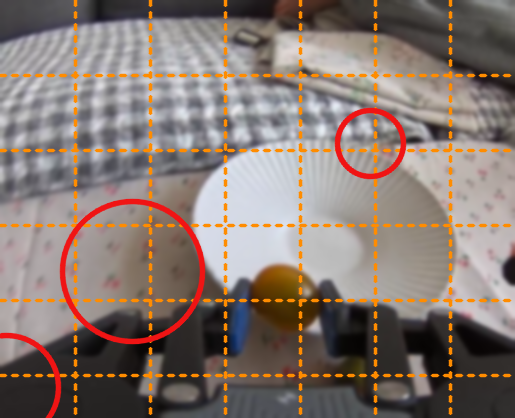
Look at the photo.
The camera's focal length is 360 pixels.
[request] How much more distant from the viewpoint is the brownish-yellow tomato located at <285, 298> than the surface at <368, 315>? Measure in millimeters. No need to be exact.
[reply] 39
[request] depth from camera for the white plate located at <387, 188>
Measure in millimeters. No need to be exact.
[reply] 328
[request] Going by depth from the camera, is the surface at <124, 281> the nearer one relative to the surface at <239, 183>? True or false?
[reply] True.
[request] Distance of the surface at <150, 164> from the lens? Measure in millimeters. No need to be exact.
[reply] 358
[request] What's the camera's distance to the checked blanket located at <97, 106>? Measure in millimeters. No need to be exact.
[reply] 363
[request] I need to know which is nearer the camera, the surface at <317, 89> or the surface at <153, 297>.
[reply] surface at <153, 297>
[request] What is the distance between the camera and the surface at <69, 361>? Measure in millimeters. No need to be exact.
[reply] 67
